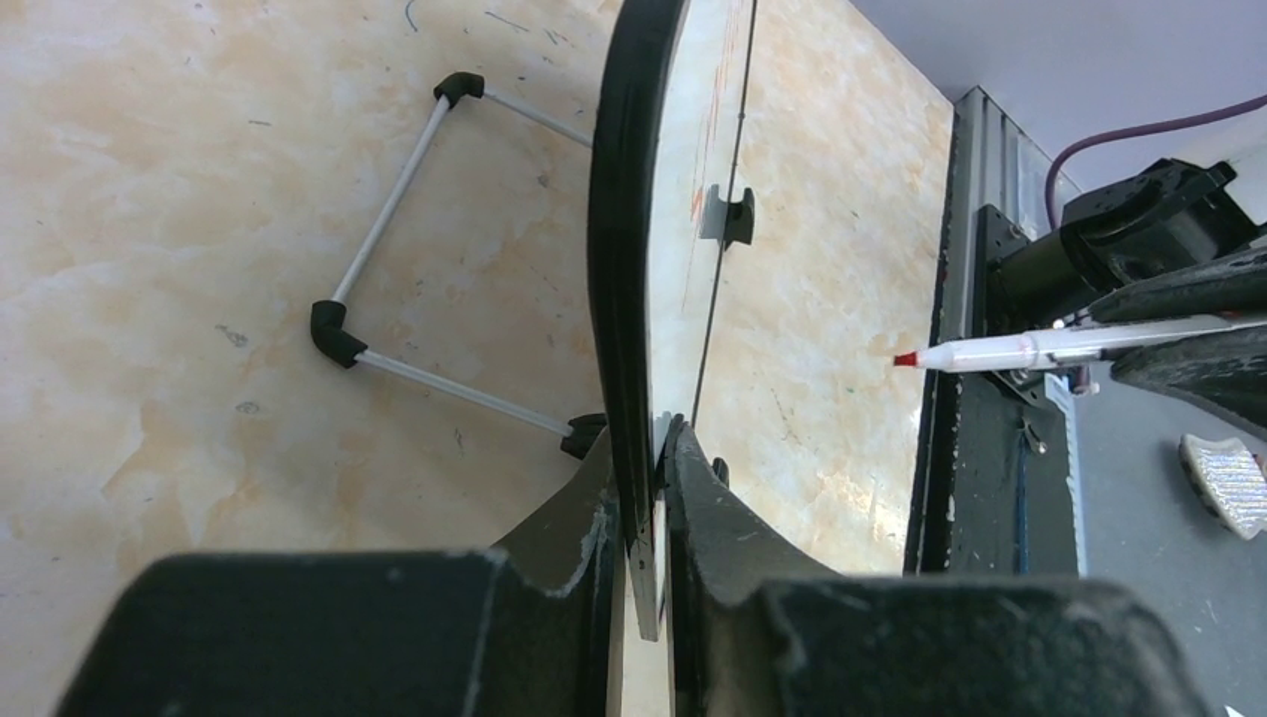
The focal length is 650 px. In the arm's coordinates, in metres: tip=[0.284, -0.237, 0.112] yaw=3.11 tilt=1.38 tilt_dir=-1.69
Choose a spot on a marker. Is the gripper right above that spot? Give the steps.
Marker: at (1079, 344)
Spot straight below the gripper: (509, 536)
Offset right in the image ~ 0.097 m
Offset up in the image ~ 0.025 m
Image right, in the arm's axes = (cos(yaw), sin(yaw)) = (cos(3.11), sin(3.11)) = (-1.000, 0.032)
Image up, in the arm's axes = (-sin(yaw), cos(yaw)) = (-0.032, -1.000)
Move = offset right * image right + offset up * image up = 0.097 * (-1.000, 0.032) + 0.025 * (-0.032, -1.000) = (-0.098, -0.022) m
Target = tip + move = (0.284, -0.237) + (-0.098, -0.022) = (0.186, -0.259) m
Distance to move = sqrt((-0.098)**2 + (-0.022)**2) = 0.100 m
Lined up (within 0.02 m)? 0.100 >= 0.02, so no
